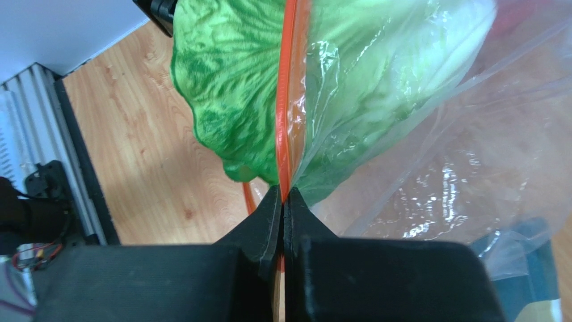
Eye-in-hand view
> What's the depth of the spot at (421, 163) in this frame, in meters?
0.367 meters
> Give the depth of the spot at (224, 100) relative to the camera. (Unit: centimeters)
14.6 centimeters
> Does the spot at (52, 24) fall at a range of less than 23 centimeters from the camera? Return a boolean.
false
